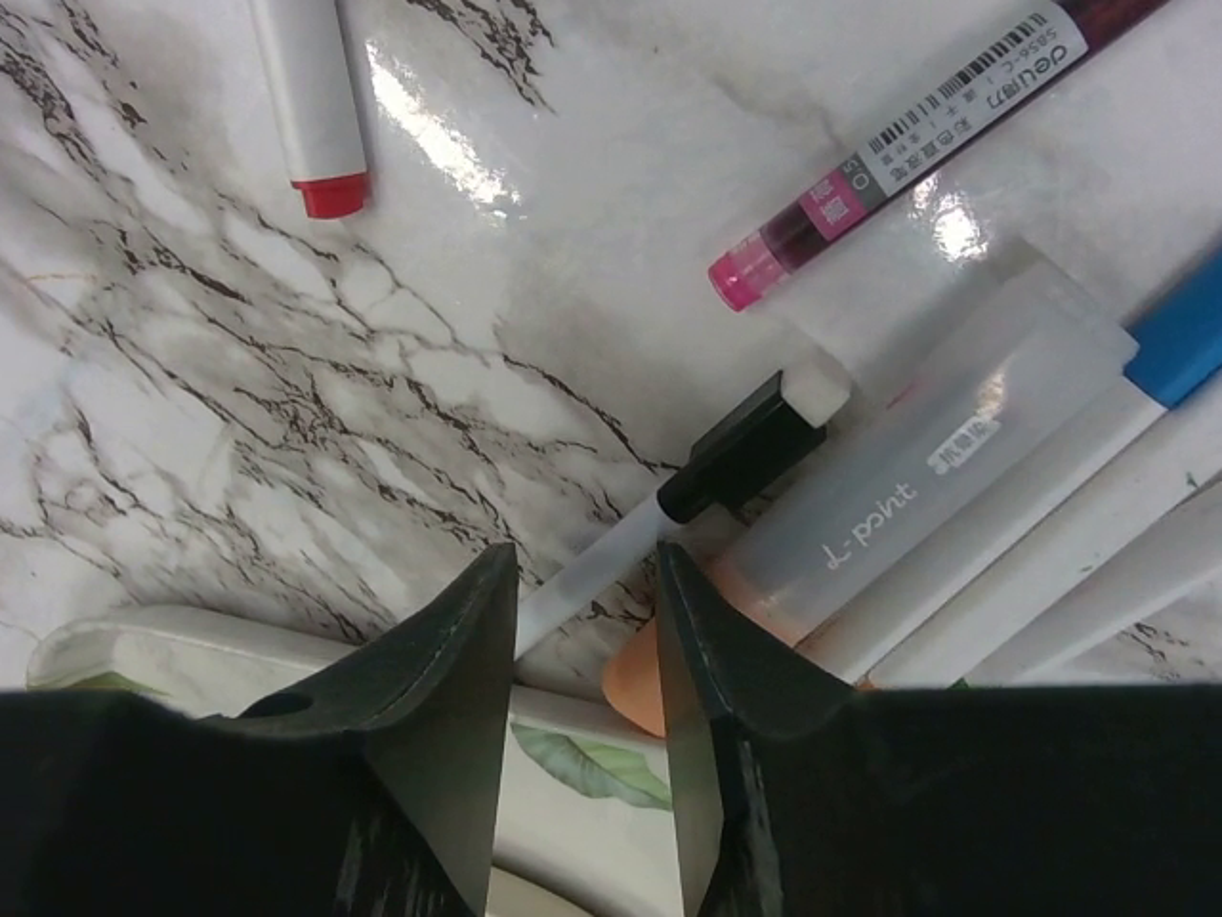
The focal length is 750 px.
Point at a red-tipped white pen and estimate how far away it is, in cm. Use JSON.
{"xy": [314, 117], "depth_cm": 12.1}
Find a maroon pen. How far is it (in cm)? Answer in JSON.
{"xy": [917, 144], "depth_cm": 10.8}
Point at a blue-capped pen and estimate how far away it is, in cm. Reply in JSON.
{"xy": [1184, 329], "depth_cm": 11.1}
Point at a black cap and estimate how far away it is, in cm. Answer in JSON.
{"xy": [755, 444], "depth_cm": 13.2}
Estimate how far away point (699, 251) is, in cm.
12.9
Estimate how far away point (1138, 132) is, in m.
0.109
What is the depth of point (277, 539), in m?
0.181
